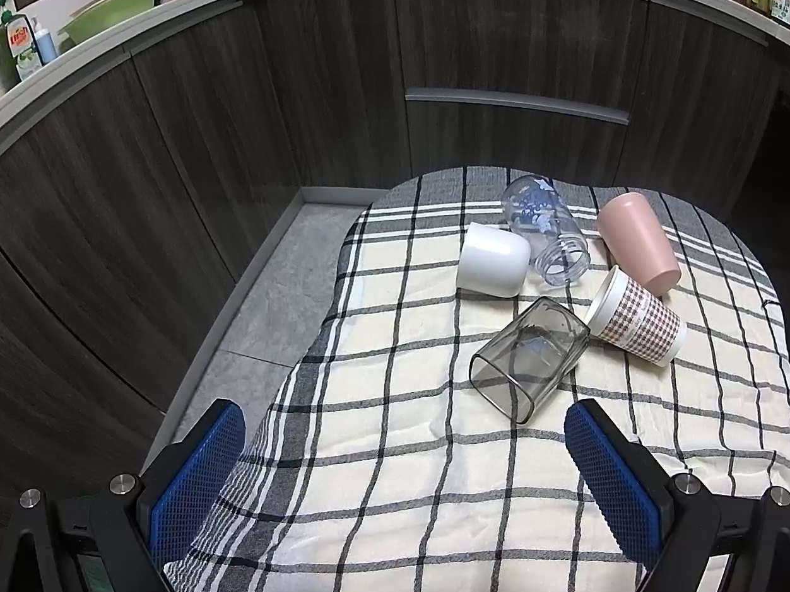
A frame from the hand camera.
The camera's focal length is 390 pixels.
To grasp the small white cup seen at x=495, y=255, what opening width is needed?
approx. 6.4 cm

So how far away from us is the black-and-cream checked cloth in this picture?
approx. 25.7 cm

